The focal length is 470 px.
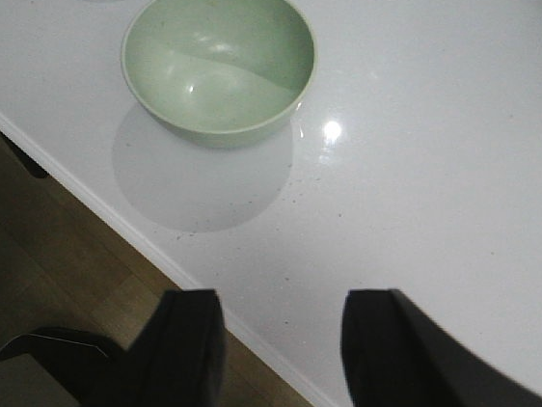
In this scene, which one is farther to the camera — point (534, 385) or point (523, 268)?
point (523, 268)

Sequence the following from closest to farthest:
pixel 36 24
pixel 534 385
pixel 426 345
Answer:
pixel 426 345
pixel 534 385
pixel 36 24

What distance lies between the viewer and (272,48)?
14.46 inches

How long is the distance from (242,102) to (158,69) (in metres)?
0.067

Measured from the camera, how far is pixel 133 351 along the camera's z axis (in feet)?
0.290

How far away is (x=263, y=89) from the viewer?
375mm

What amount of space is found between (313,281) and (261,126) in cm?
11.0

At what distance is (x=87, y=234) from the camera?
1.125m

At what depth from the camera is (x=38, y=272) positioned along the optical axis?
1.086 meters

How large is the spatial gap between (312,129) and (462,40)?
167mm

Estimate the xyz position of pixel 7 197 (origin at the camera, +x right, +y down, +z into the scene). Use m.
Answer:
(-0.634, -0.015, 1.153)

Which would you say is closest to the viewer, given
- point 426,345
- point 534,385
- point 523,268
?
point 426,345

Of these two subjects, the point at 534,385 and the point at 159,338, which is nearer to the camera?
the point at 159,338

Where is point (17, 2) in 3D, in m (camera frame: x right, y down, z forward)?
(-0.217, -0.172, 0.409)

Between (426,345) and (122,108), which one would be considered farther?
(122,108)

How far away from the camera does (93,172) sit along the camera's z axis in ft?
1.146

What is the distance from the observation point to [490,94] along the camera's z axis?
39.7cm

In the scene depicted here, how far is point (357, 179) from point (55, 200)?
99.0 cm

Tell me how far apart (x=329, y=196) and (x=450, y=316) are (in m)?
0.116

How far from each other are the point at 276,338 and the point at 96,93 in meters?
0.234

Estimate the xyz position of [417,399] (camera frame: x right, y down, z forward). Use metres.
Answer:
(0.024, 0.032, 0.078)

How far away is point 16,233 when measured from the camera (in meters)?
1.118

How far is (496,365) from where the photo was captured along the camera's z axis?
0.308 meters
